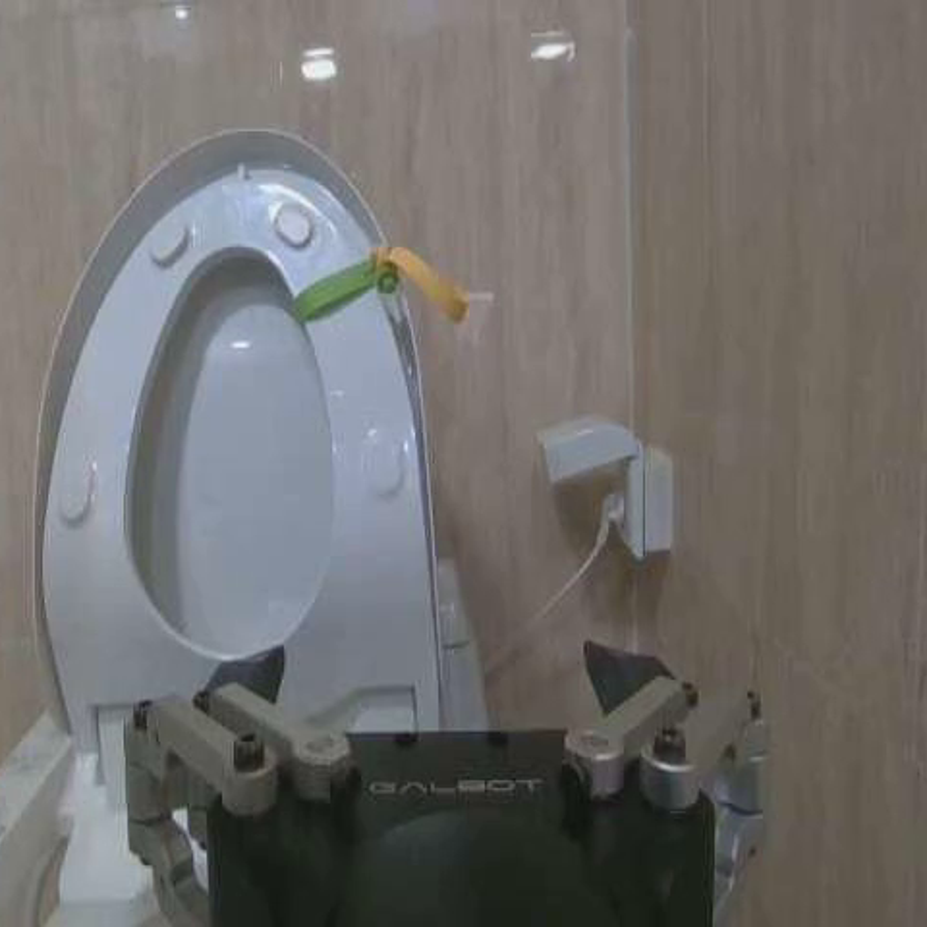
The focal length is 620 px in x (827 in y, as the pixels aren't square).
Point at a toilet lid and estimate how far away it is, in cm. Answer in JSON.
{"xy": [234, 487], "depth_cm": 64.8}
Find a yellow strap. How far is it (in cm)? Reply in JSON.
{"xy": [383, 255], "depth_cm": 58.6}
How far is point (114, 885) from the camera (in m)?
0.584
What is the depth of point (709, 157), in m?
0.641
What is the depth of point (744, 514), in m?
0.601
